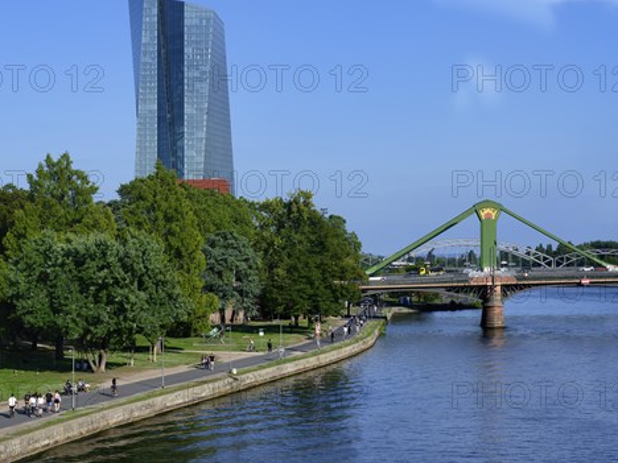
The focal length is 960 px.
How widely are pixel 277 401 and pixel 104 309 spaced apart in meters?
15.7

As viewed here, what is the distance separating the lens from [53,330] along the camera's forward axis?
79.7m

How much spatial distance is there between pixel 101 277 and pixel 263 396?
1607 centimetres

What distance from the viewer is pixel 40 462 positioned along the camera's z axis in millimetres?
52962

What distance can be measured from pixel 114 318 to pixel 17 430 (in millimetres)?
22573

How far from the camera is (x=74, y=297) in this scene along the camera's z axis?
3048 inches

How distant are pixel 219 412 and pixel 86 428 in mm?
12144

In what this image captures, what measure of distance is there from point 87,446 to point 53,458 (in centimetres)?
334

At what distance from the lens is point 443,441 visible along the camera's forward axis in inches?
2381

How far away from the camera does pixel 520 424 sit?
65854 mm

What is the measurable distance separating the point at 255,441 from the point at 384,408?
1530 centimetres

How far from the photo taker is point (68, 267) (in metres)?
78.4

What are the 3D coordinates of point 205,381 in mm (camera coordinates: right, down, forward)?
(-8111, 11779, 75524)

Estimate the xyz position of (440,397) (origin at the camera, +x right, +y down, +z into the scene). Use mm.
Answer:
(10530, 13333, 77202)

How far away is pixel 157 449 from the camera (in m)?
56.5

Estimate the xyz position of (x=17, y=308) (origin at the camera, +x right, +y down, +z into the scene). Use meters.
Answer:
(-24.05, 6.33, 79.78)

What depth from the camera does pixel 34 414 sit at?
5968 cm

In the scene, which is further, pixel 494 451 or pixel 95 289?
pixel 95 289

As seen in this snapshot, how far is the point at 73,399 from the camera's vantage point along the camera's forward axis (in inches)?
2509

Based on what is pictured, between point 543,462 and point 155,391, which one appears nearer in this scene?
point 543,462

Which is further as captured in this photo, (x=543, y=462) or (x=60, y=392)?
(x=60, y=392)
